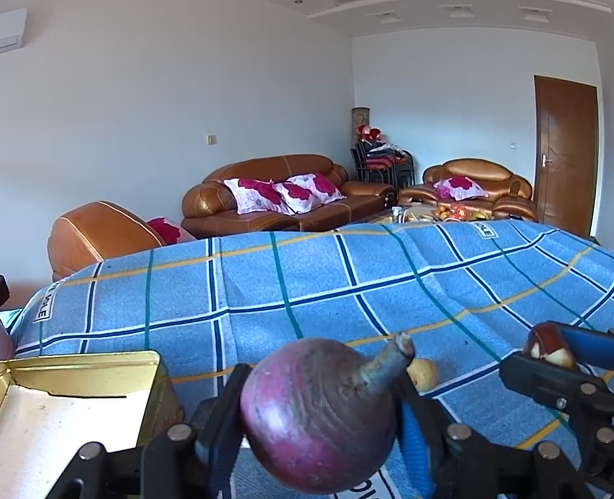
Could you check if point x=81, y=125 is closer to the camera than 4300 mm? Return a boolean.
True

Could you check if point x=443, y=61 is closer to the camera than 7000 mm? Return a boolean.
True

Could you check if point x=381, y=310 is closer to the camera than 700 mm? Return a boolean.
True

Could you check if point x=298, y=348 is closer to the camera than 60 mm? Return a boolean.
False

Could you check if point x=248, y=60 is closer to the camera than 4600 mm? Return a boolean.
True

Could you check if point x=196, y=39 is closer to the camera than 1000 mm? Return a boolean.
False

